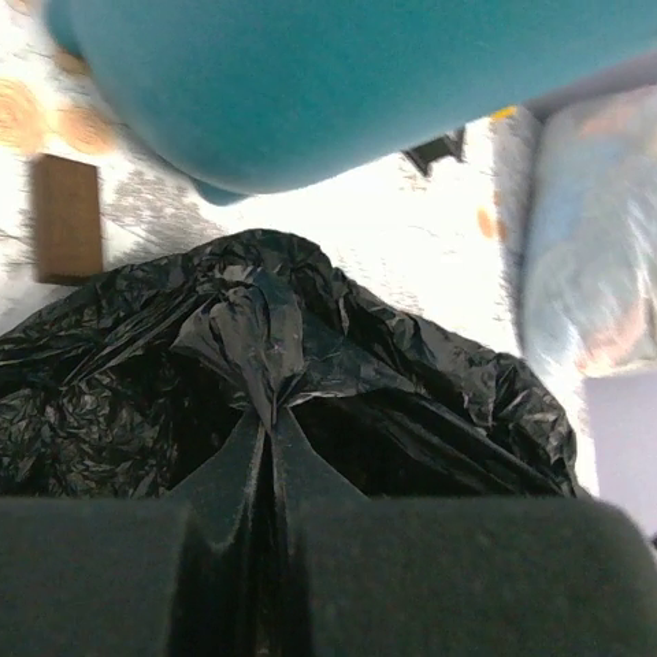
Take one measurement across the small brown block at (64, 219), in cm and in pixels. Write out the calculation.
Actual span ≈ 2.9 cm
Edge pixels: (34, 221), (98, 217)
Span in the image = sqrt((98 - 34)^2 + (221 - 217)^2) = 64 px
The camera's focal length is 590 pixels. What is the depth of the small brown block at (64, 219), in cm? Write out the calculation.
Depth = focal length * actual span / span in the image = 590 * 2.9 / 64 = 26.7 cm
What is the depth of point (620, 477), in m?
0.76
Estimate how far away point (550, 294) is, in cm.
60.4
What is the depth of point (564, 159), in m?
0.67
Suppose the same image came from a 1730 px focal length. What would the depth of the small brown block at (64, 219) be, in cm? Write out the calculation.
Depth = focal length * actual span / span in the image = 1730 * 2.9 / 64 = 78.4 cm
